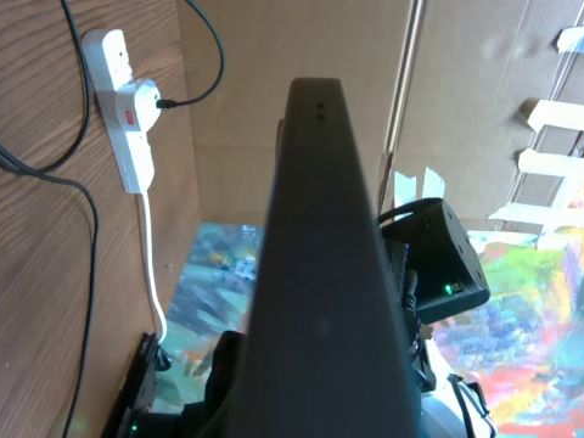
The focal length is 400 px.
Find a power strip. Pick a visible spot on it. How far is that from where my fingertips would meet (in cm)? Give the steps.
Where the fingertips would meet: pixel (281, 359), depth ≈ 9.5 cm
Power strip: pixel (127, 95), depth ≈ 44.3 cm
Forward = object depth − fingertip depth = 44.3 − 9.5 = 34.8 cm
Right of the fingertips ≈ -17.7 cm
Down from the fingertips ≈ -17.3 cm
Straight-line distance = √(forward² + right² + down²) = √(34.8² + (-17.7)² + (-17.3)²) = 42.7 cm
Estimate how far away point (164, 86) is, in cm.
68.1
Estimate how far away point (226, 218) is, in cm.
100.2
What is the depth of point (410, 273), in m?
0.218
